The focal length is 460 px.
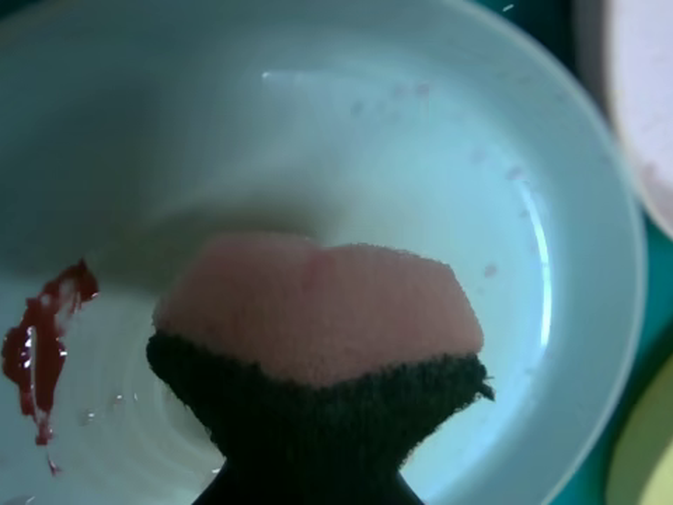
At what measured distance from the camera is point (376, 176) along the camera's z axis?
0.345 ft

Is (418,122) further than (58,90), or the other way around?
(418,122)

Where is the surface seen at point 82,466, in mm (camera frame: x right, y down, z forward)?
(-65, 55, 111)

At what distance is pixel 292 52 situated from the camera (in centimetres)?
9.0

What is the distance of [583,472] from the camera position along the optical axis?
0.177 meters

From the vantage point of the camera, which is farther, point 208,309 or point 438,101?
point 438,101

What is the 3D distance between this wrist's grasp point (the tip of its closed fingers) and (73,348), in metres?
0.054

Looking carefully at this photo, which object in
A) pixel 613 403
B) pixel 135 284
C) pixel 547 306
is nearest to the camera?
pixel 135 284

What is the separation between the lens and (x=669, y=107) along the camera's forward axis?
0.119m

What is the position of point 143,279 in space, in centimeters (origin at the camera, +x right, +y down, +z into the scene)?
(-4.3, 0.6, 9.8)

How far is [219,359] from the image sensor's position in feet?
0.228

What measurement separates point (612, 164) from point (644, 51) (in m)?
0.026

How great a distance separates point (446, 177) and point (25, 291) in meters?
0.096

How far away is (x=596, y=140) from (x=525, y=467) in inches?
4.20

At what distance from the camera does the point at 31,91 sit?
77mm

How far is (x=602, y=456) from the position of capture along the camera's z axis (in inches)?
6.92

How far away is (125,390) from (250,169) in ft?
0.202

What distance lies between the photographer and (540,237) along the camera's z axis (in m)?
0.125

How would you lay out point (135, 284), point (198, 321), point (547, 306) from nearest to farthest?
point (198, 321) < point (135, 284) < point (547, 306)

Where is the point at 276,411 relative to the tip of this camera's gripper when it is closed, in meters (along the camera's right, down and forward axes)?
(-0.001, -0.011, -0.031)

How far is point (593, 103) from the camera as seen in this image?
4.35 inches

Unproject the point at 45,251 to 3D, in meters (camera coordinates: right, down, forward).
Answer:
(-0.059, 0.000, 0.089)

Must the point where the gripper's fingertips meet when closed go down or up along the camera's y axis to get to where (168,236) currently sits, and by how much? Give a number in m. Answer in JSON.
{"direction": "up", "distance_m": 0.037}

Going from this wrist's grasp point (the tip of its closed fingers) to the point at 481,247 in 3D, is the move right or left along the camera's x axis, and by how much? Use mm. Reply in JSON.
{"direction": "right", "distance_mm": 45}

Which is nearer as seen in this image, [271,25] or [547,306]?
[271,25]

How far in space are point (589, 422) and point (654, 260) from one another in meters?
0.057

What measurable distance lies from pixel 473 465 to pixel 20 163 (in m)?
0.154
